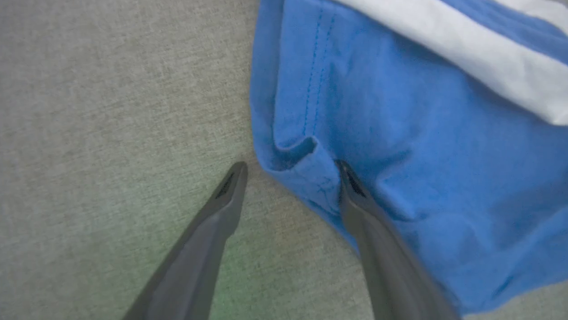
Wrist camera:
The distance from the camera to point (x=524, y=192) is 11.2cm.
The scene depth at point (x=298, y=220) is 11.6cm.
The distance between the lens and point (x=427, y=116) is 10.6cm.
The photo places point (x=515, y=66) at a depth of 10.3cm.
